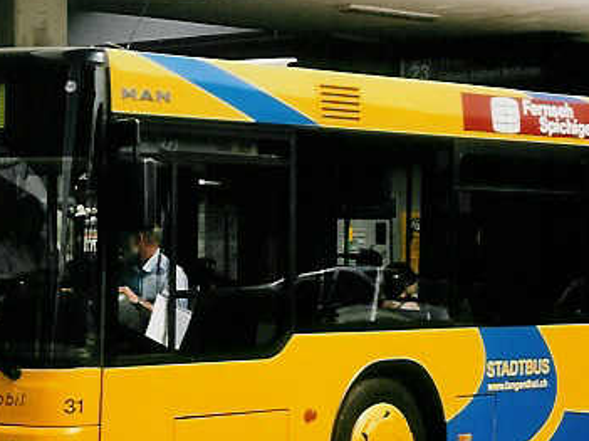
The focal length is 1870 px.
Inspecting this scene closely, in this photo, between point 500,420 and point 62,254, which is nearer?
point 62,254

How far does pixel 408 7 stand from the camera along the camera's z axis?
19.8 metres

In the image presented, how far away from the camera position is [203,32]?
79.9ft

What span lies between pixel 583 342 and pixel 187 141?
12.2 ft

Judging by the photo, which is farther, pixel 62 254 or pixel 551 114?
pixel 551 114

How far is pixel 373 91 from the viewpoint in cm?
1159

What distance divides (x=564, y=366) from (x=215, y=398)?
3.16 meters

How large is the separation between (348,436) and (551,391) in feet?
6.31

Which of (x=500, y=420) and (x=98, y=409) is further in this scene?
(x=500, y=420)

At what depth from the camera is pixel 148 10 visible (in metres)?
20.4

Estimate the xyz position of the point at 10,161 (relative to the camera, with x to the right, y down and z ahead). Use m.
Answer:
(-1.49, -0.31, 9.92)

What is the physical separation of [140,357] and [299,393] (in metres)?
1.25

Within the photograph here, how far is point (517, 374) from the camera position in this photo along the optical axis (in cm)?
1220

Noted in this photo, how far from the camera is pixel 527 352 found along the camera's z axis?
40.3ft

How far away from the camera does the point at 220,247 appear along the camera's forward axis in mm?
10475

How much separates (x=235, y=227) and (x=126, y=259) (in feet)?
3.03

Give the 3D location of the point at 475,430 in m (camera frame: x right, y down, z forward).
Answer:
(1.15, 1.33, 11.89)

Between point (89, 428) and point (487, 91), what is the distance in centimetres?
408

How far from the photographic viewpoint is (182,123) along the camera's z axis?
10279mm

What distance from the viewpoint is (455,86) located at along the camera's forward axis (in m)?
12.1

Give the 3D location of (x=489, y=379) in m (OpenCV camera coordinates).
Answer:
(1.25, 1.02, 11.99)
